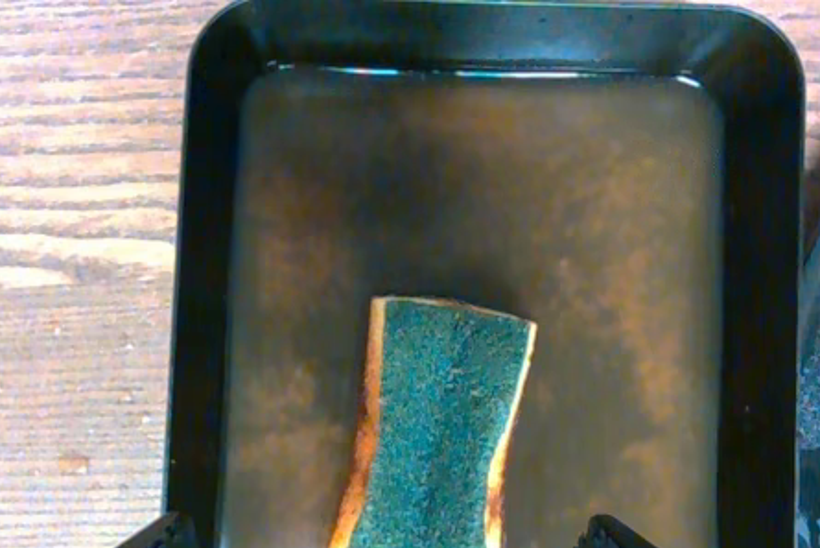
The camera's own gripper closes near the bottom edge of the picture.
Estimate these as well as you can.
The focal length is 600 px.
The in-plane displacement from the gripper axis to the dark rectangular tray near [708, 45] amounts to 10.4cm to the right and 7.1cm up.
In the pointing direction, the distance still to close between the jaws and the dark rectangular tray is 14.4cm.
